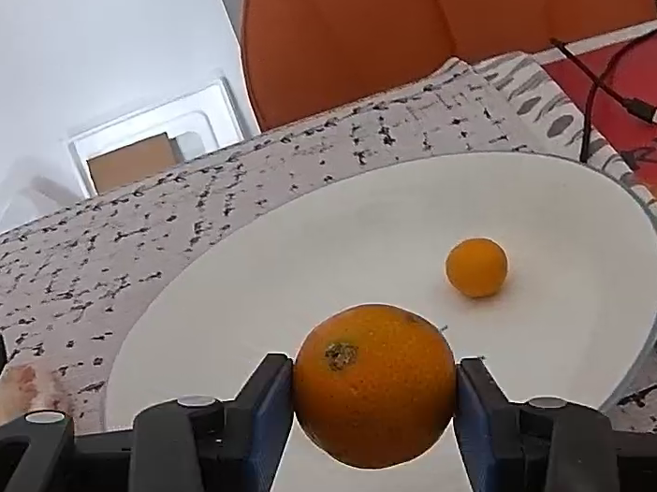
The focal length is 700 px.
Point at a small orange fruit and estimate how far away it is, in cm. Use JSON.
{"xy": [479, 264], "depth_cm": 26.3}
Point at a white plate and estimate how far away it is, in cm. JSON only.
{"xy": [578, 314], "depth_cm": 23.1}
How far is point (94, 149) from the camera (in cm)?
175.6
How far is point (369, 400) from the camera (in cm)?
12.0
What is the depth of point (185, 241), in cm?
42.0
